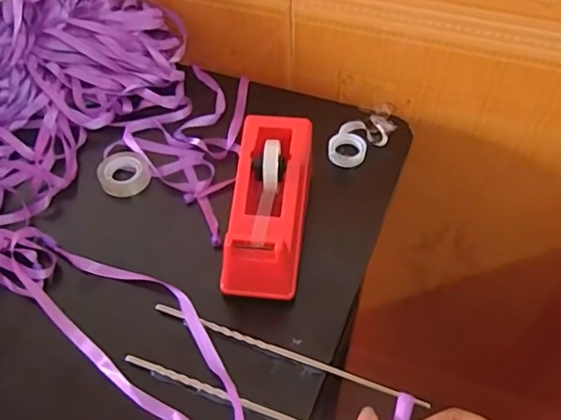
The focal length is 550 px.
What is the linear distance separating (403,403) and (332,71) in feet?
1.252

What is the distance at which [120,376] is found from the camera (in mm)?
411

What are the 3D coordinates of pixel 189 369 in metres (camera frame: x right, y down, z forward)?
(-0.070, 0.123, 0.409)

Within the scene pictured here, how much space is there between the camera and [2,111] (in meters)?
0.595

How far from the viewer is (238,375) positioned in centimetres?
40.5

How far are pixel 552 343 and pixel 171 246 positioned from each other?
62.7 centimetres

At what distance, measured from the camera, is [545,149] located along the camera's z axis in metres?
0.601

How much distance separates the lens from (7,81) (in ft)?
1.936

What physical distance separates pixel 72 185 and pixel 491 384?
739mm

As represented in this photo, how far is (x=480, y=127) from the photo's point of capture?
60.9cm

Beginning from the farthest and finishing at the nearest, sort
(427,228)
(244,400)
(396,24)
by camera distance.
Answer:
(427,228)
(396,24)
(244,400)

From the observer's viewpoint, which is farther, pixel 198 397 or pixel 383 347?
pixel 383 347

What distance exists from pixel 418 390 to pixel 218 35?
646mm

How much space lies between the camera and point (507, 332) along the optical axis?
855 millimetres

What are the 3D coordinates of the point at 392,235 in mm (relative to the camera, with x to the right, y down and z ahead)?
(157, 39, 782)

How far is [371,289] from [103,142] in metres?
0.465

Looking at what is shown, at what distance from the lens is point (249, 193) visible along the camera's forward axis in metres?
0.452

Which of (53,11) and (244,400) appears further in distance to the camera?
(53,11)

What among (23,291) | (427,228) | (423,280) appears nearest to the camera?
(23,291)

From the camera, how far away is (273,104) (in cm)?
60.8

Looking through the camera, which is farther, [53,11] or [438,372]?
[438,372]

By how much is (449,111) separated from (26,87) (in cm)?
44.8

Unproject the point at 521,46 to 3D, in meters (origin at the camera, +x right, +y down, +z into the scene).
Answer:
(0.223, -0.149, 0.537)
